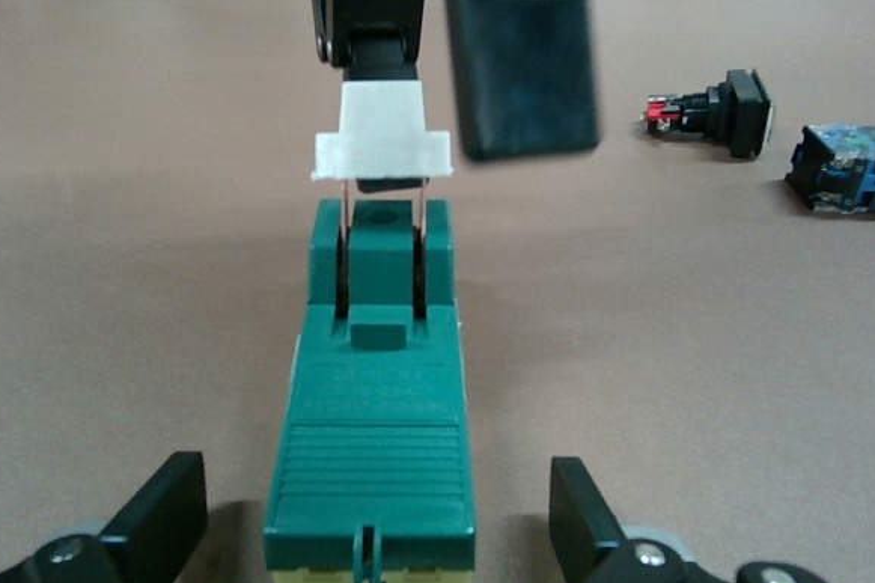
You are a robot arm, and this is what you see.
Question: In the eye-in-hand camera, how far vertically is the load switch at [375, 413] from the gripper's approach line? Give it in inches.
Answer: It's 1.2 inches up.

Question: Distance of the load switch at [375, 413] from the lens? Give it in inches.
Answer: Estimated at 5.5 inches.

